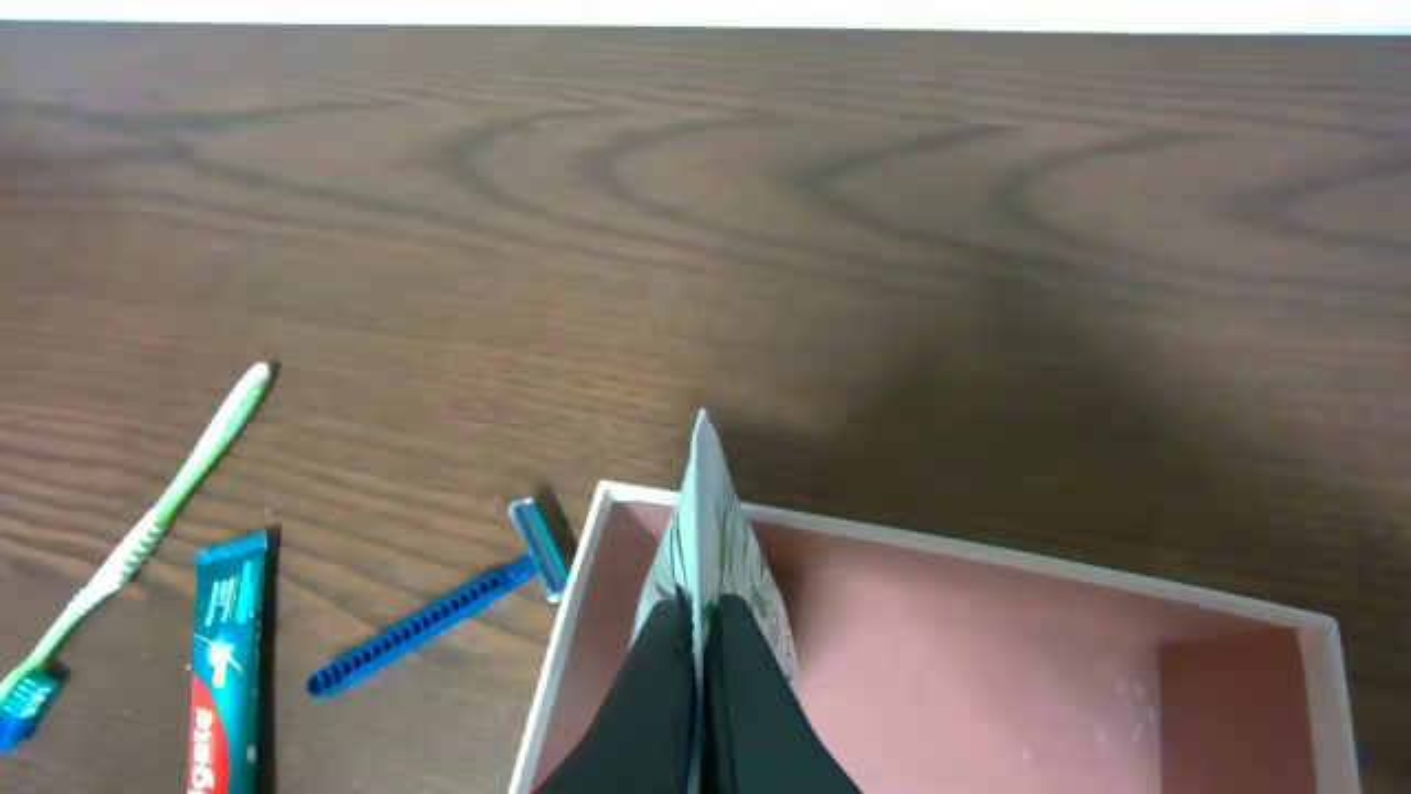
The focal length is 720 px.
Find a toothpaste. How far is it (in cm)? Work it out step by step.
Location: (228, 563)
Edges: (192, 661), (256, 664)
Size in pixels = √((256 − 192)² + (664 − 661)²) = 64 px
Real size ≈ 2.5 cm
Distance = focal length × real size ÷ size in pixels = 720 × 2.5 ÷ 64 = 28.1 cm
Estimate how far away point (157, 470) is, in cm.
34.1
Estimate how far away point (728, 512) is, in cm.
11.0
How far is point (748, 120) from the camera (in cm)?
37.3
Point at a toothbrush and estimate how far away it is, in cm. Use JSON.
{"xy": [223, 431], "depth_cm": 33.4}
